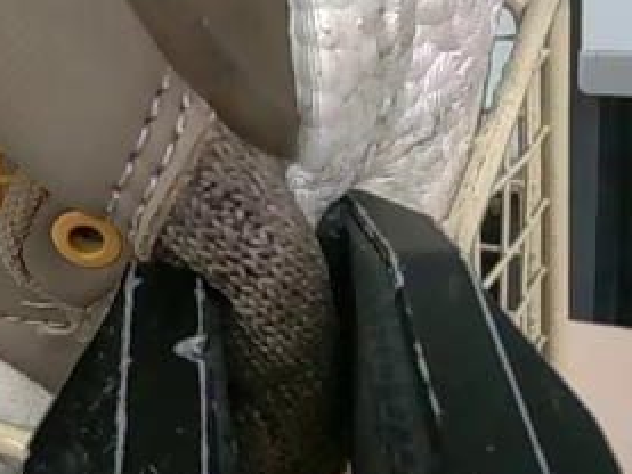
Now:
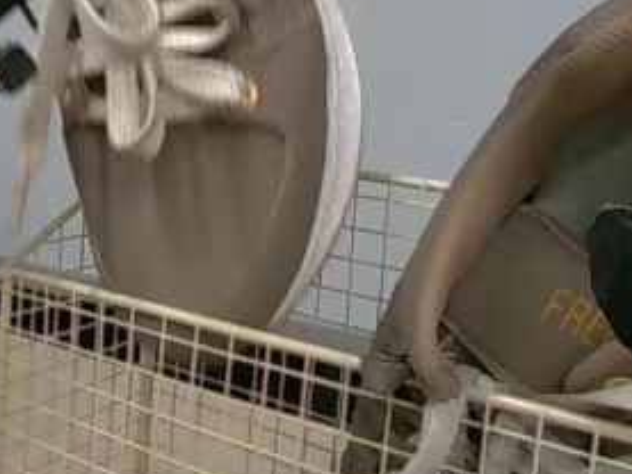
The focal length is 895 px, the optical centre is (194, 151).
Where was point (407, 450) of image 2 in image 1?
out of view
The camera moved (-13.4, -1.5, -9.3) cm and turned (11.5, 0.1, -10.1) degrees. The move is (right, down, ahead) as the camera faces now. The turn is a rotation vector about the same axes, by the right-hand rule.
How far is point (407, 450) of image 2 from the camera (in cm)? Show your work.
In image 1: out of view, so can't triangulate
Estimated depth: about 22.7 cm
